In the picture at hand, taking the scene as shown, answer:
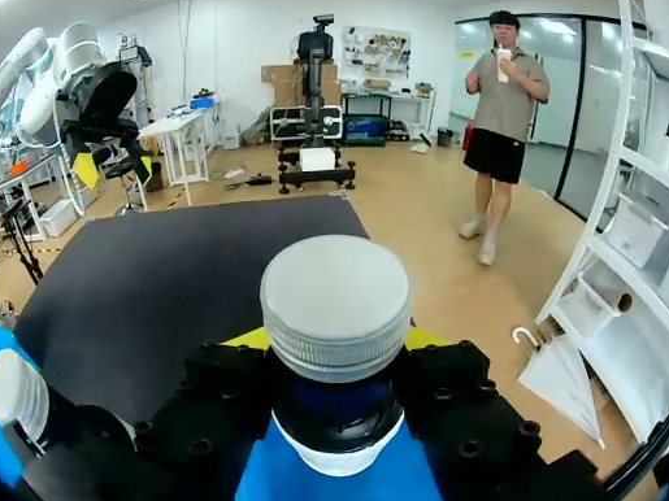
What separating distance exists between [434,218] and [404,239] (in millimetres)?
412

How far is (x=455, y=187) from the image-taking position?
99.99 inches

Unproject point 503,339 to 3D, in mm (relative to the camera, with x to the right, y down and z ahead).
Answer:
(824, 463, 1129)

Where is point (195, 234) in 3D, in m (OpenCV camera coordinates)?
(-0.265, -0.026, 0.477)

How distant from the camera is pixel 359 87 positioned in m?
3.64

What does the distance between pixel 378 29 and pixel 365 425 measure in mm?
4672

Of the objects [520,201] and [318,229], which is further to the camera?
[520,201]

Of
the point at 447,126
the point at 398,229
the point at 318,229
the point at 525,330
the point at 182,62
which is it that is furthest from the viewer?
the point at 447,126

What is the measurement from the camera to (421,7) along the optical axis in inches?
116.47

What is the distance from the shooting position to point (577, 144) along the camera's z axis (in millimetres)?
1966

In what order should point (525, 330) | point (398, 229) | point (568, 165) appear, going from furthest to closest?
point (568, 165)
point (398, 229)
point (525, 330)

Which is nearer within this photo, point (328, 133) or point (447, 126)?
point (328, 133)

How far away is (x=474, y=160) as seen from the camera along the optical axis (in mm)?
1473

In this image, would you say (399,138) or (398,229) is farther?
(399,138)

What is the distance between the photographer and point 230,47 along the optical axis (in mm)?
2947

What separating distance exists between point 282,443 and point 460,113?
5011 mm

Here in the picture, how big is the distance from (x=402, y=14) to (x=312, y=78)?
2.79m

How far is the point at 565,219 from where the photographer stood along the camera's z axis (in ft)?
6.73

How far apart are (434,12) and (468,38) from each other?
0.73 meters

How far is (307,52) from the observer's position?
184.9 centimetres

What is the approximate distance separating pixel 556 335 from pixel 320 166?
2.21 meters

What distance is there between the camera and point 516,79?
100.8 centimetres

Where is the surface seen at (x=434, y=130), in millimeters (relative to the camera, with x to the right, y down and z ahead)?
(1739, -2084, 4247)
